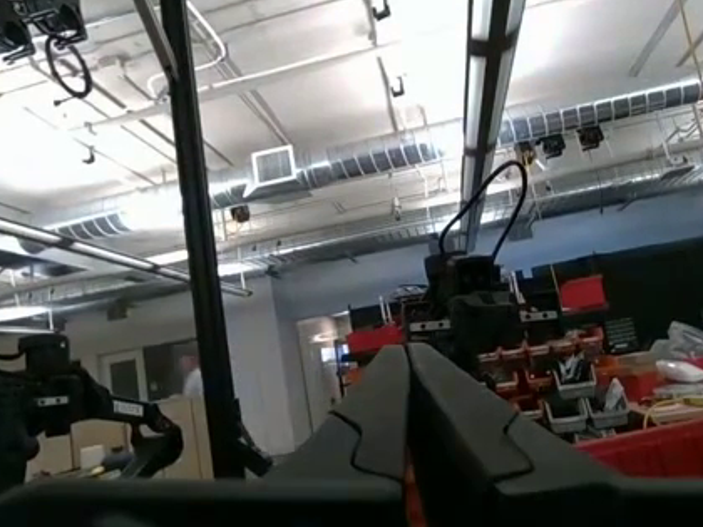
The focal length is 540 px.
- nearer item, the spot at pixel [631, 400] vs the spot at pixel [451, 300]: The spot at pixel [451, 300].
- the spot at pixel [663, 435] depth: 1.5ft.
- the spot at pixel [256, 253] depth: 15.9ft.
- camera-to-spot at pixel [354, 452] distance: 0.2ft.
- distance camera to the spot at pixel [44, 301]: 15.2ft.
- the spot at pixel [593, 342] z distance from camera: 7.0ft.
